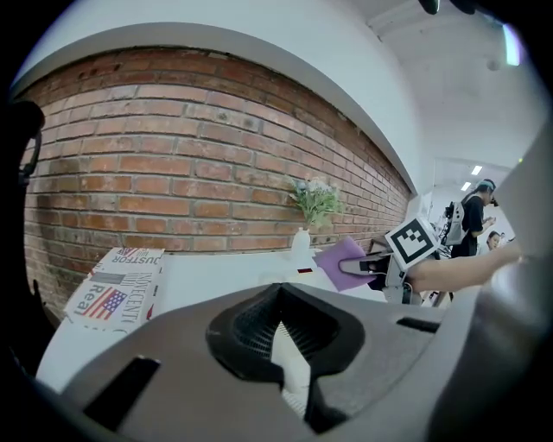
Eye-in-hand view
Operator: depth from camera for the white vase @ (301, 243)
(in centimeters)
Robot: 43.8
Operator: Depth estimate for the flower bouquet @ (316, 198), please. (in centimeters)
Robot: 42.9
